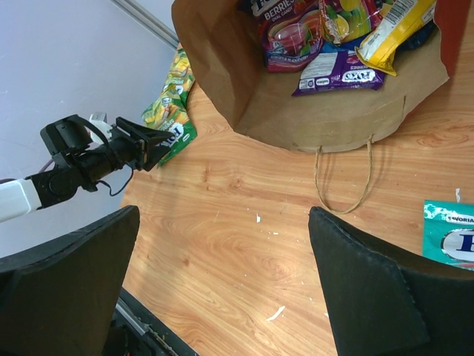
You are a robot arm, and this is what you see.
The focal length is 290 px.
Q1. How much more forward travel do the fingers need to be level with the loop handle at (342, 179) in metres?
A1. around 0.159 m

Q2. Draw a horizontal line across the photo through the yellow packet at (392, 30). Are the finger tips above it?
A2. no

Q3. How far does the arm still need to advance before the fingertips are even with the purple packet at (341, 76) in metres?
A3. around 0.290 m

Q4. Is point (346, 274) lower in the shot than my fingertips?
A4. yes

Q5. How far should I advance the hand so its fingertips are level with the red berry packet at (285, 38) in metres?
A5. around 0.383 m

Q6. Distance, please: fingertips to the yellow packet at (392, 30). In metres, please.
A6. around 0.325 m

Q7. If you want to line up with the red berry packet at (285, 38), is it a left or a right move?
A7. right

